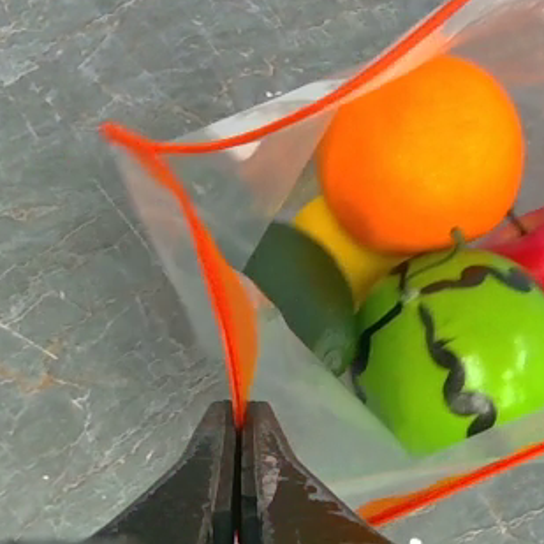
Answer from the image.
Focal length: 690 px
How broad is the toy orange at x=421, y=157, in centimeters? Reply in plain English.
To grasp the toy orange at x=421, y=157, the gripper must open about 7.2 cm.

